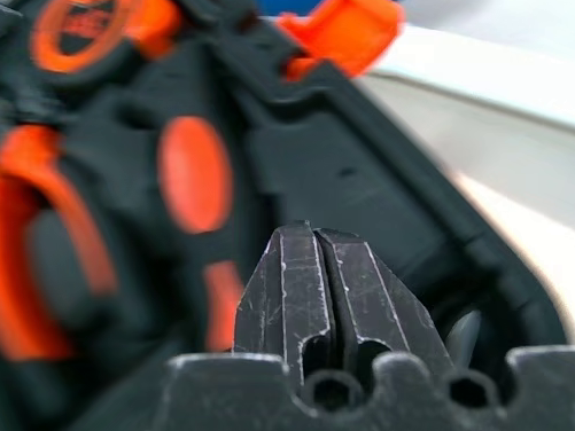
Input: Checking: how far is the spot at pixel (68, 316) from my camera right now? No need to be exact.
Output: 13 centimeters.
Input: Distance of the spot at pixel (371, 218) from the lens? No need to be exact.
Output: 11 centimeters.
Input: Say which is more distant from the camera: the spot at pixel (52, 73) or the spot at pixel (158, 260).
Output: The spot at pixel (52, 73).
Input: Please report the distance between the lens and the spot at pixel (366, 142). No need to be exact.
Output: 12 centimeters.
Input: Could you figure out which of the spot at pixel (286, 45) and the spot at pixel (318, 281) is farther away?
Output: The spot at pixel (286, 45).
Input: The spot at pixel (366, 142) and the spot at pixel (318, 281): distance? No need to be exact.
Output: 6 centimeters.
